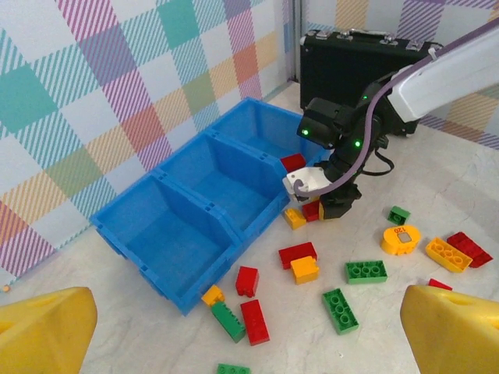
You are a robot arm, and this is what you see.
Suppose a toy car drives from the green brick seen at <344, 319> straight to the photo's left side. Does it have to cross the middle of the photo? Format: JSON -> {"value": "yes"}
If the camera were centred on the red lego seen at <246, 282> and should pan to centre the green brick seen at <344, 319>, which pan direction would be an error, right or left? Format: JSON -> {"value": "left"}
